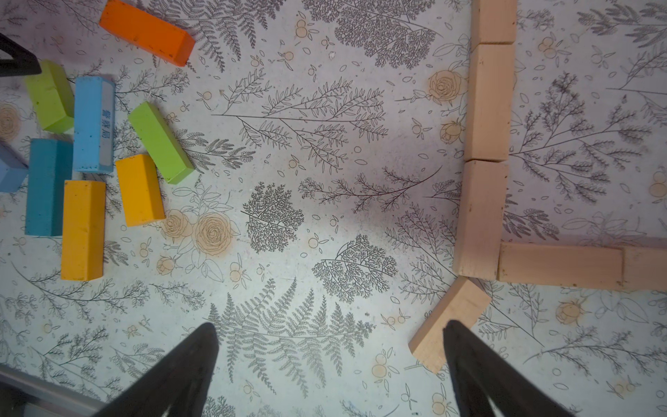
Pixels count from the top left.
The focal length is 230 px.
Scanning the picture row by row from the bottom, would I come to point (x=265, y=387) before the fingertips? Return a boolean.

True

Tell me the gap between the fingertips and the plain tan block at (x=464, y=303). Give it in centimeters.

15.0 centimeters

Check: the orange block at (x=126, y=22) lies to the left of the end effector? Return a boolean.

True

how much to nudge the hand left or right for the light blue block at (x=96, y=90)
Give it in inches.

Left: 9.2 inches

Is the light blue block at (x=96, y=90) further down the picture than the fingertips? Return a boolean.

False

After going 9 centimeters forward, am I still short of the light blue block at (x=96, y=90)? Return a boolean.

True

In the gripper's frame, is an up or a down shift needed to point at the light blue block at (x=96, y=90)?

Up

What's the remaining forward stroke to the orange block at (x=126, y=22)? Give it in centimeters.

21.3 centimeters

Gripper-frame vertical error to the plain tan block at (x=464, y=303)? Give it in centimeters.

Down: 6.6 centimeters

